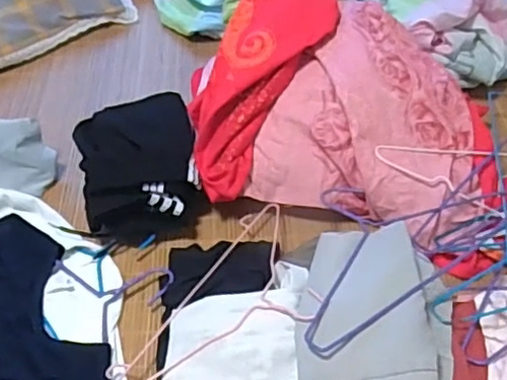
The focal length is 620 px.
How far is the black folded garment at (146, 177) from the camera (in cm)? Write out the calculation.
Edge pixels: (125, 103), (150, 242)
Actual size ≈ 21.5 cm
Size in the image = √((150 − 125)² + (242 − 103)²) = 141 px
Distance from the camera = focal length × actual size ÷ size in the image = 620 × 21.5 ÷ 141 = 94.5 cm
